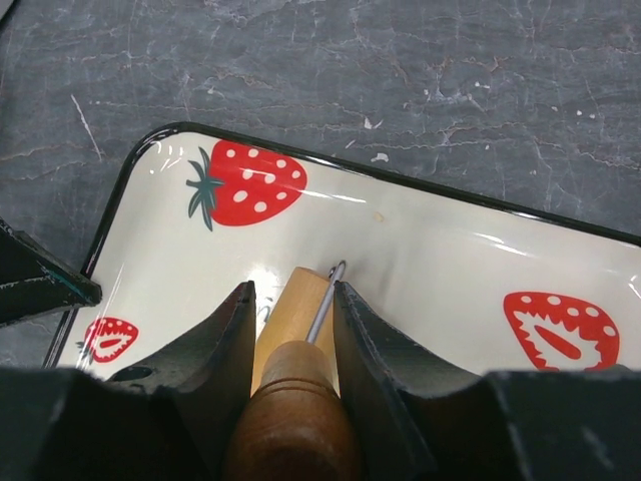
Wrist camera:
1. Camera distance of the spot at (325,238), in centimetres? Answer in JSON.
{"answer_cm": 27.4}
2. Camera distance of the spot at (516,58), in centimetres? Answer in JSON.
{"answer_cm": 27.8}
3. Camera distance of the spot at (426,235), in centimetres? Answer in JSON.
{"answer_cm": 26.2}
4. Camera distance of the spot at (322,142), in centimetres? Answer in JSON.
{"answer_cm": 29.1}
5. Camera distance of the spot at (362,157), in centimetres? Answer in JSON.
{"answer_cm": 28.4}
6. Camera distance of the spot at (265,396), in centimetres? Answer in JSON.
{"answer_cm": 9.5}
